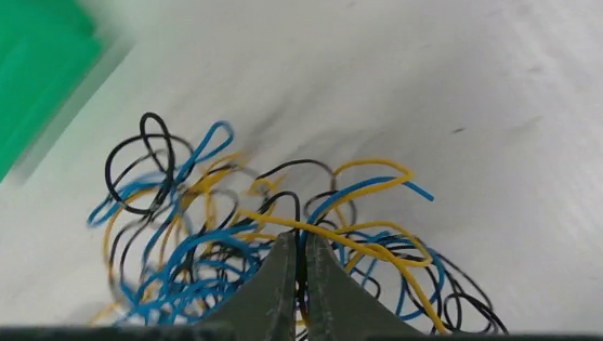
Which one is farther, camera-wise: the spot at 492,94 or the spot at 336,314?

the spot at 492,94

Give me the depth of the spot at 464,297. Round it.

21 centimetres

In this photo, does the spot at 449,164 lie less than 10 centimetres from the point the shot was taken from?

no

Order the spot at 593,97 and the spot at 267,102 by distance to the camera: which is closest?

the spot at 593,97

